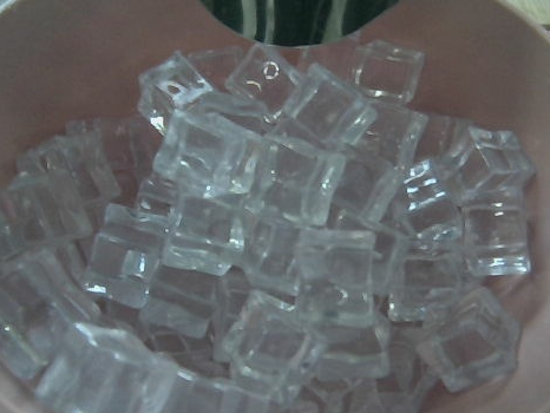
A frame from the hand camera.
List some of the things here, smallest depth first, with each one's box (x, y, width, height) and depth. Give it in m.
1. clear ice cube: [222, 290, 101, 114], 0.156 m
2. clear ice cube: [295, 229, 80, 99], 0.157 m
3. clear ice cube: [418, 287, 102, 105], 0.166 m
4. clear ice cube: [153, 111, 110, 86], 0.166 m
5. clear ice cube: [83, 204, 83, 104], 0.171 m
6. clear ice cube: [245, 137, 100, 88], 0.172 m
7. clear ice cube: [163, 194, 81, 81], 0.173 m
8. clear ice cube: [139, 266, 79, 71], 0.176 m
9. clear ice cube: [463, 190, 68, 86], 0.188 m
10. clear ice cube: [282, 64, 95, 81], 0.191 m
11. clear ice cube: [138, 51, 76, 84], 0.197 m
12. clear ice cube: [225, 44, 76, 76], 0.203 m
13. clear ice cube: [352, 40, 73, 64], 0.222 m

